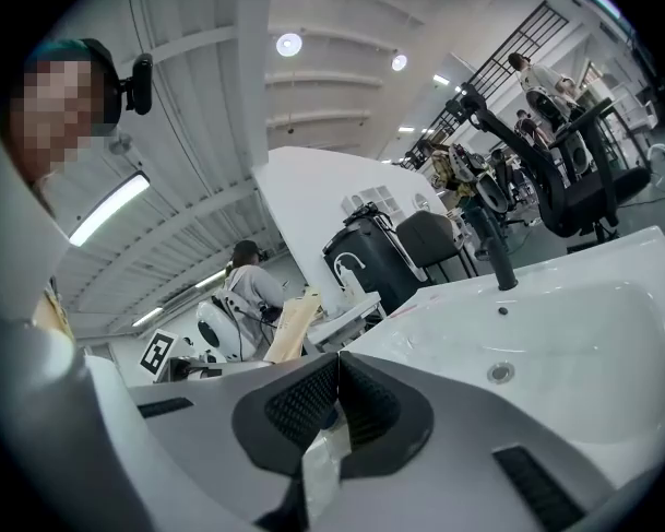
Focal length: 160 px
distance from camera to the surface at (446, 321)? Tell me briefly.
Looks like 0.31 meters.

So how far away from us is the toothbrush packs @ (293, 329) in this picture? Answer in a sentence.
The camera is 0.20 meters from the toothbrush packs @ (293, 329).

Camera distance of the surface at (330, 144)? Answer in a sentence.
That's 5.41 meters.

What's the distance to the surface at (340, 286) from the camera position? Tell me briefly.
1.68 meters from the camera.

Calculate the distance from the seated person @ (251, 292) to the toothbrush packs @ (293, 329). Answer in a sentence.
It comes to 0.86 meters.

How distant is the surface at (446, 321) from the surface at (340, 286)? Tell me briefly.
Around 1.38 meters.

